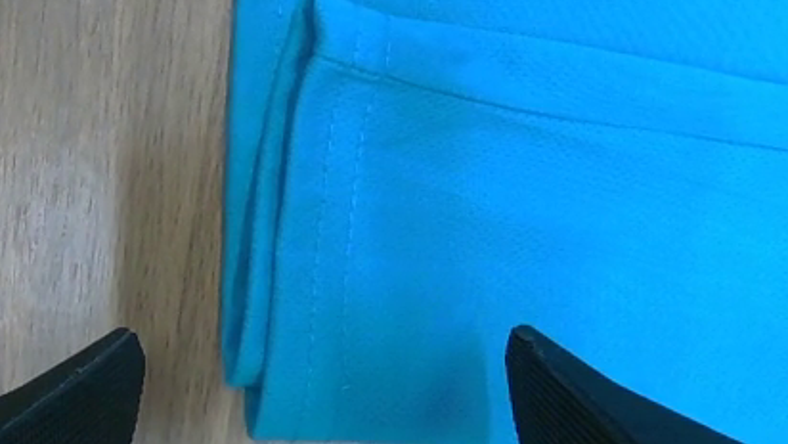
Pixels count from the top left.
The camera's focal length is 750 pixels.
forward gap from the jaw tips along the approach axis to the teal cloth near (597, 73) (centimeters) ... 5.3
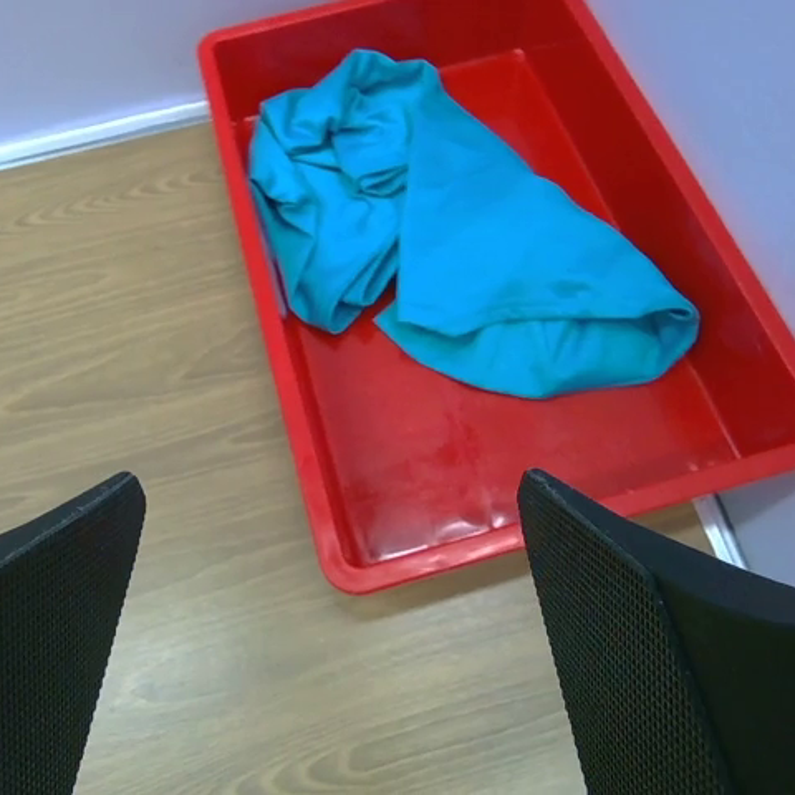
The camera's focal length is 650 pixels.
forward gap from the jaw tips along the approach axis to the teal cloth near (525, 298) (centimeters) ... 25.3
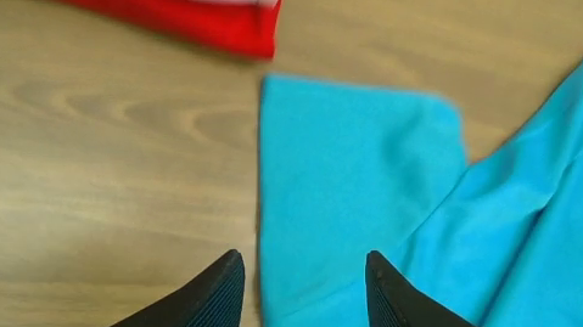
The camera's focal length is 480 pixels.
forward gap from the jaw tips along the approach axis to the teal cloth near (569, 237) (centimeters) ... 14.6
